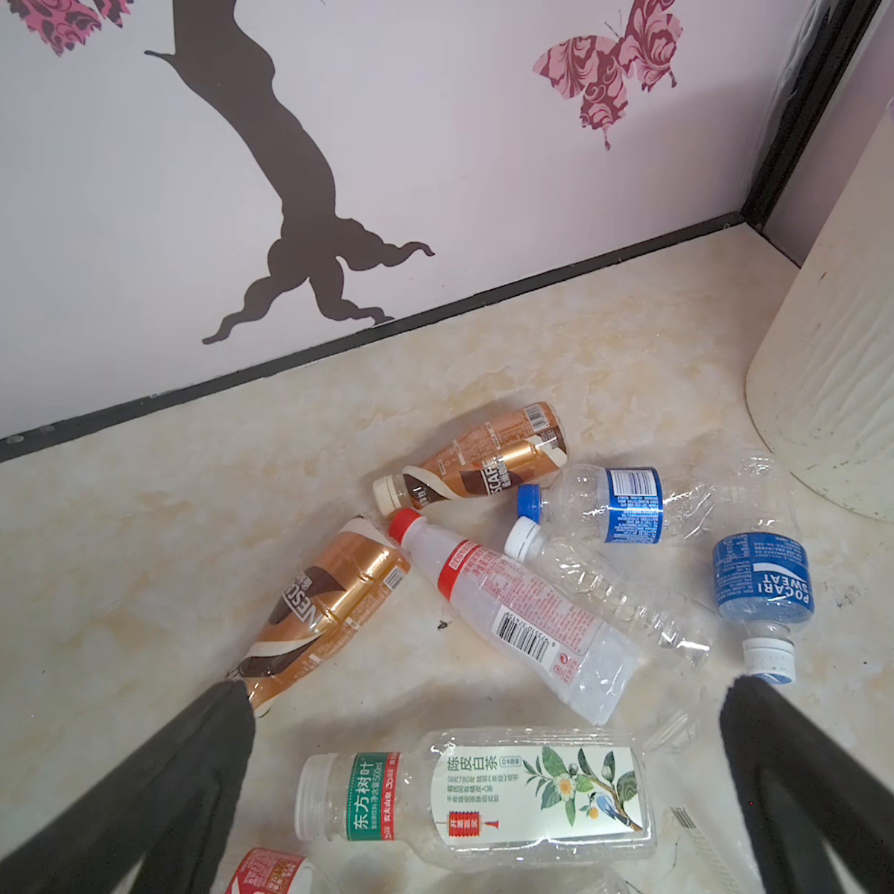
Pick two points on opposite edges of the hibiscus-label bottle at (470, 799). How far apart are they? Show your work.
True size ≈ 19.9 cm
Edge pixels: (295, 809), (646, 790)
Size in pixels = sqrt((646 - 295)^2 + (809 - 790)^2) = 352 px
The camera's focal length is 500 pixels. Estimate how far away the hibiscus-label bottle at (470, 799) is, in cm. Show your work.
Distance from the camera = focal length * true size / size in pixels = 500 * 19.9 / 352 = 28.3 cm
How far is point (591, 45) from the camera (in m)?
0.485
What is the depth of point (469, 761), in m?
0.293
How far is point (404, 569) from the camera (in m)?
0.369
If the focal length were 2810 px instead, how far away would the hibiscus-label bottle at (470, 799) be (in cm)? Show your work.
Distance from the camera = focal length * true size / size in pixels = 2810 * 19.9 / 352 = 158.9 cm
